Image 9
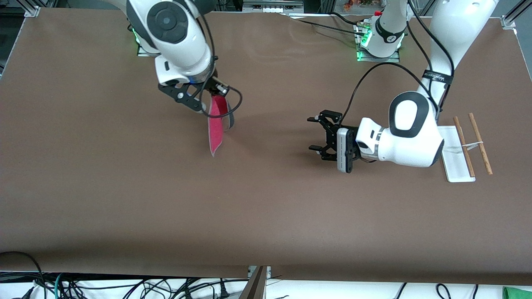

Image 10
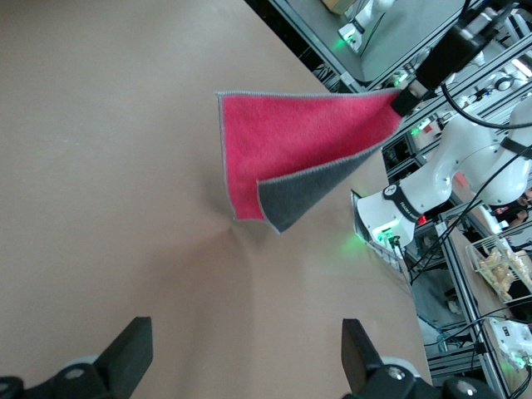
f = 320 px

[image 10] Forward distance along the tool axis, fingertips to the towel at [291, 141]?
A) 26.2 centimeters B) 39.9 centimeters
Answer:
A)
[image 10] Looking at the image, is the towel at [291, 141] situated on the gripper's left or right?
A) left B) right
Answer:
B)
